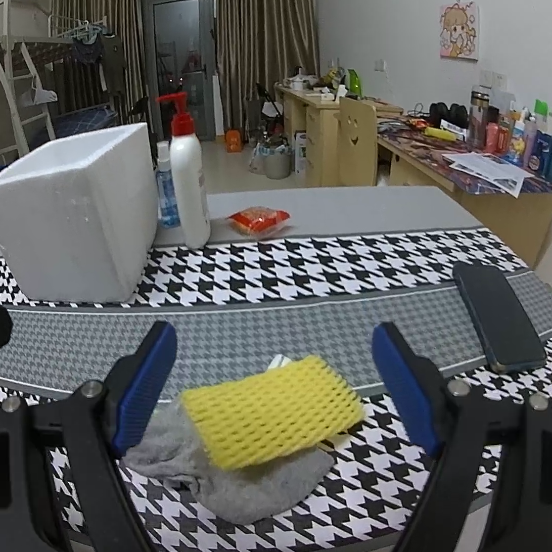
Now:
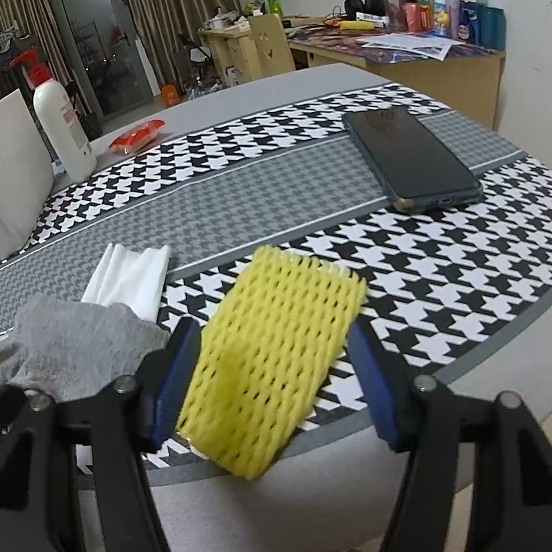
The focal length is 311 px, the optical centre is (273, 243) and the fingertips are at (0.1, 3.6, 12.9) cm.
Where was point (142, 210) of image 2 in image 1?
[284, 316]
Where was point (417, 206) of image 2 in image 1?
[506, 370]
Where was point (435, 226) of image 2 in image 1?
[513, 385]
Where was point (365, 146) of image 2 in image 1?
[473, 305]
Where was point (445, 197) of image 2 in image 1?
[524, 365]
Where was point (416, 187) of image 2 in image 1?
[508, 354]
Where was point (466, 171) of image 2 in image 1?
[538, 341]
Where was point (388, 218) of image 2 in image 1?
[486, 375]
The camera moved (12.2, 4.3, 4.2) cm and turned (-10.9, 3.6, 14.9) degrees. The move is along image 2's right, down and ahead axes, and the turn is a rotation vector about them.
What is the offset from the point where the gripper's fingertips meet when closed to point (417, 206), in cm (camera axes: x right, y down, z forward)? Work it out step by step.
Match in image 1: (506, 370)
Lens distortion: too large to triangulate
Depth by eye ≈ 19.4 cm
Right of the camera ≈ 9.8 cm
Down from the camera ≈ -2.5 cm
From the fingertips = (right, down, depth) - fingertips = (9.8, -2.5, 19.4) - (0.1, 3.6, 12.9) = (9.7, -6.1, 6.5) cm
Between the fingers? no
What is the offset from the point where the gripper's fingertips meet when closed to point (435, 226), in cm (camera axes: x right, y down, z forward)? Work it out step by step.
Match in image 1: (513, 385)
Lens distortion: too large to triangulate
Depth by eye ≈ 18.9 cm
Right of the camera ≈ 10.9 cm
Down from the camera ≈ -1.1 cm
From the fingertips = (right, down, depth) - fingertips = (10.9, -1.1, 18.9) - (0.1, 3.6, 12.9) = (10.8, -4.7, 6.0) cm
Between the fingers? no
